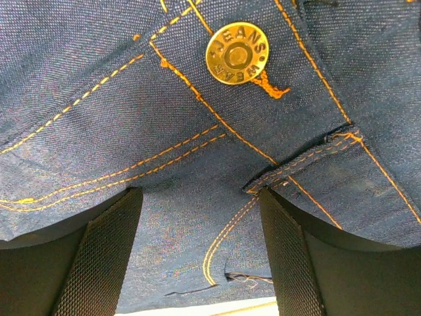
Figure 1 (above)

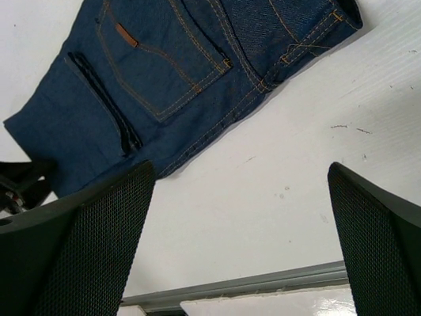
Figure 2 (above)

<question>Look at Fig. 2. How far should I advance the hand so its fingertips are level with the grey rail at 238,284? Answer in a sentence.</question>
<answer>Depth-wise, along the approach, the grey rail at 238,284 lies in front of the fingers by 39 mm.</answer>
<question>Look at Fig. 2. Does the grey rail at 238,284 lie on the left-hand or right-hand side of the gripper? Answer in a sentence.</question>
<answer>To bring the tool in line with the grey rail at 238,284, nudge it left.</answer>
